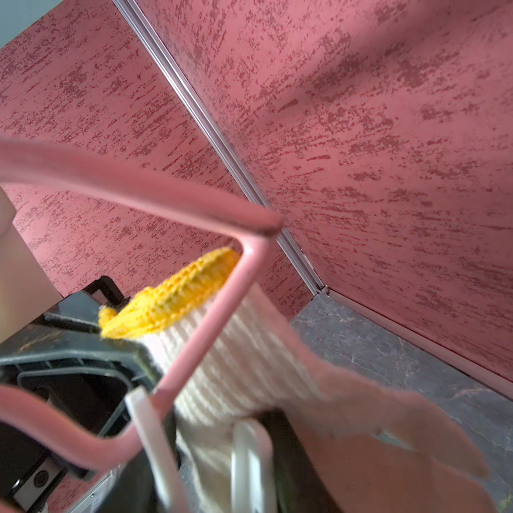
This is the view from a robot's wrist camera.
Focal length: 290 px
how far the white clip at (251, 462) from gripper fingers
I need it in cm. The gap is 2.8 cm.
